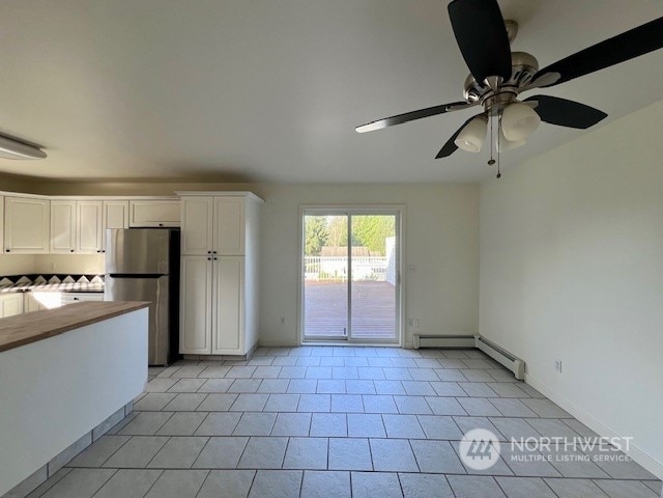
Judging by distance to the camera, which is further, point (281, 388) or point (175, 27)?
point (281, 388)

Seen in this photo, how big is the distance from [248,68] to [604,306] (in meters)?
3.03

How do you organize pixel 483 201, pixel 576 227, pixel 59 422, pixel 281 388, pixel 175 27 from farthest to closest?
pixel 483 201 → pixel 281 388 → pixel 576 227 → pixel 59 422 → pixel 175 27

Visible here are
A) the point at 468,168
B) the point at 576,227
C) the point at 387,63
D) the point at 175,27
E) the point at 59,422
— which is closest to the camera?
the point at 175,27

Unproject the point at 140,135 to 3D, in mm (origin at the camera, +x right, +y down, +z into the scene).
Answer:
(-1639, -973, 2480)

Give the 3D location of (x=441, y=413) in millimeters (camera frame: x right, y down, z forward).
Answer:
(977, 1454, 2562)

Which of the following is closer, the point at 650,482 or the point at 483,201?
the point at 650,482

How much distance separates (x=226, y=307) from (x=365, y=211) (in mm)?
2368

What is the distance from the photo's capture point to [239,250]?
3672 mm

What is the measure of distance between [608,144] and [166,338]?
475 cm

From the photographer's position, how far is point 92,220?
396 centimetres

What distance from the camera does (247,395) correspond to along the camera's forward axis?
2.84 m

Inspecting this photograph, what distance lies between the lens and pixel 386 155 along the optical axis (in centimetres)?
298

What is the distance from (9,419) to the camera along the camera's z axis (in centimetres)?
154

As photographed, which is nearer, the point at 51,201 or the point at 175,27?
the point at 175,27

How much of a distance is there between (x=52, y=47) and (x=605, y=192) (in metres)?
3.64

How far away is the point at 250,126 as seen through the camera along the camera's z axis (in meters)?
2.28

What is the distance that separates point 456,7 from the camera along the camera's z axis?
2.89 feet

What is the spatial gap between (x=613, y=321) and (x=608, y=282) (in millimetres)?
288

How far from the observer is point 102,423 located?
2.22m

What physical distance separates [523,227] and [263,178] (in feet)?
10.7

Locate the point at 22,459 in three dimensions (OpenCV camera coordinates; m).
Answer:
(-1.70, 1.16, 1.59)

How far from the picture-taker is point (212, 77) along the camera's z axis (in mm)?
1642
